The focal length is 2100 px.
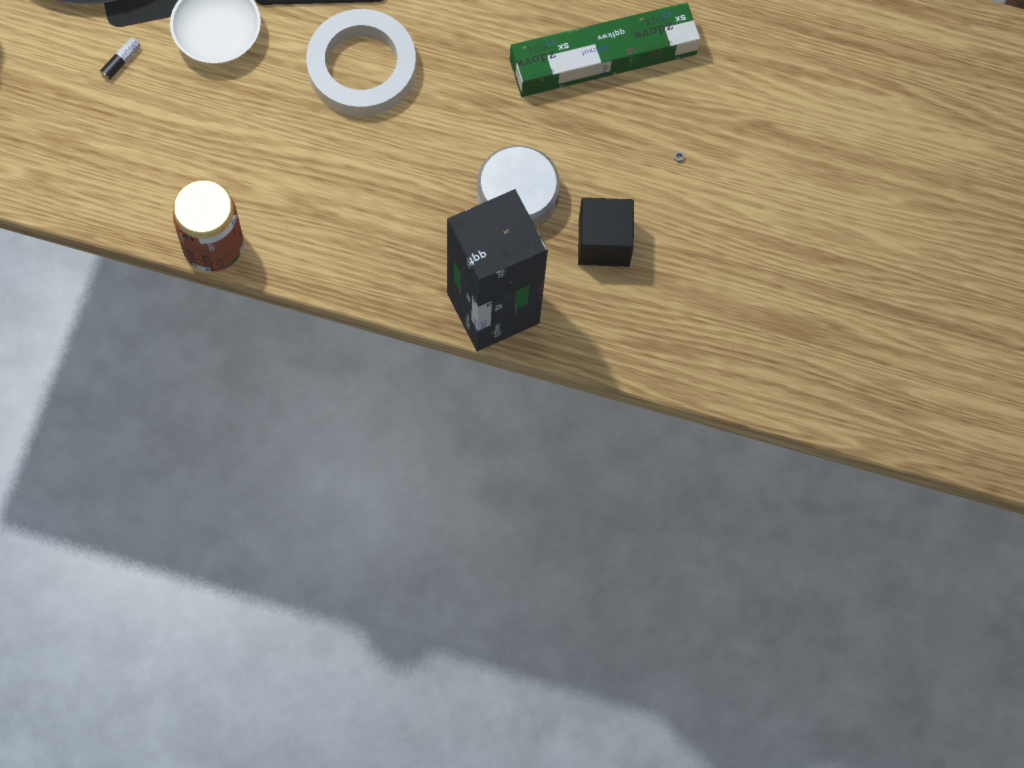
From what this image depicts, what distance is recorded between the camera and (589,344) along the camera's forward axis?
2129 mm

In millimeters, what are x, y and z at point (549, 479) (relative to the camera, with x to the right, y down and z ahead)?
(48, 123, 2717)

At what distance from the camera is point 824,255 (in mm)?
2168

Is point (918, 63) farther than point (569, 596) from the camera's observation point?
No

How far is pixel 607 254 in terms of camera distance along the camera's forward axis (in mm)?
2126

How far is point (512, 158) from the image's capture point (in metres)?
2.155

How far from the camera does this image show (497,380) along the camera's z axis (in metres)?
2.759

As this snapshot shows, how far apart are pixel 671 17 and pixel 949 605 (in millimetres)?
902

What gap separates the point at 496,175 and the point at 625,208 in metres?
0.138

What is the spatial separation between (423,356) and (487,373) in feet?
0.286

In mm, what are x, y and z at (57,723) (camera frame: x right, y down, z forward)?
(-561, 419, 2598)

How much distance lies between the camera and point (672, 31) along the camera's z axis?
86.87 inches

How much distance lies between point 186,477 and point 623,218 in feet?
2.763

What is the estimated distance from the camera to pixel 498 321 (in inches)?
81.45

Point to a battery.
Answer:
[120,58]

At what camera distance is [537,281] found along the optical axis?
2016 millimetres

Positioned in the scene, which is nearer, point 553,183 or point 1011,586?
point 553,183
